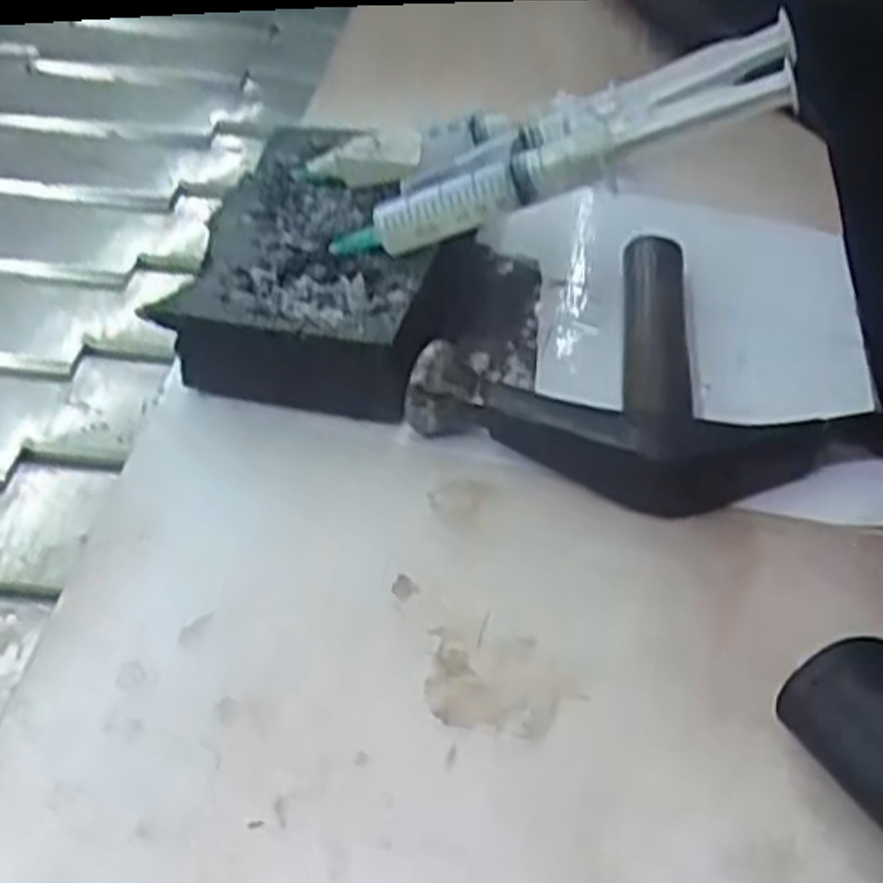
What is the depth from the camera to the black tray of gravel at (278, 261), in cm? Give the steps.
Opposite edges: (138, 310), (429, 310)
Real size across the line of sight ~ 10.5 cm
Size in the image = 429 - 138 = 291 px
Focal length ~ 1000 px
Depth = focal length * real size / size in the image = 1000 * 10.5 / 291 = 36.1 cm
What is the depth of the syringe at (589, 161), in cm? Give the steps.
Opposite edges: (333, 241), (792, 61)
Real size across the line of sight ~ 15.8 cm
Size in the image = sqrt((792 - 333)**2 + (241 - 61)**2) = 493 px
Depth = focal length * real size / size in the image = 1000 * 15.8 / 493 = 32.0 cm
